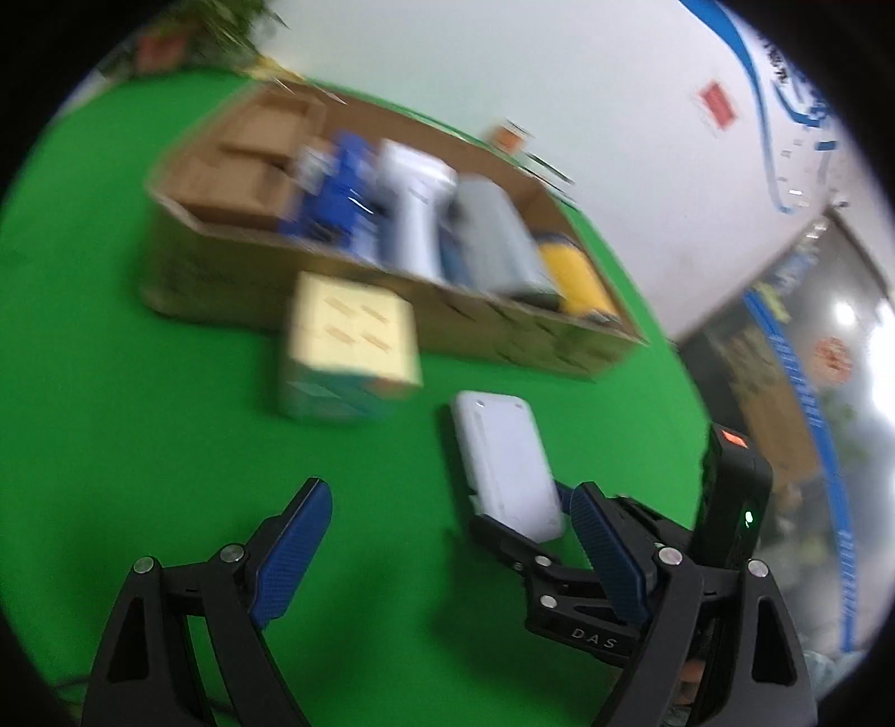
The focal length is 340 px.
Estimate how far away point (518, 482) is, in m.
0.199
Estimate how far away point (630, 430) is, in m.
0.368
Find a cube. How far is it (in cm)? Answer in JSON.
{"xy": [353, 347], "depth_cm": 15.5}
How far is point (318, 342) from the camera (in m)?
0.146
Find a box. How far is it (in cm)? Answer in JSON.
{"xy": [224, 274], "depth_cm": 15.0}
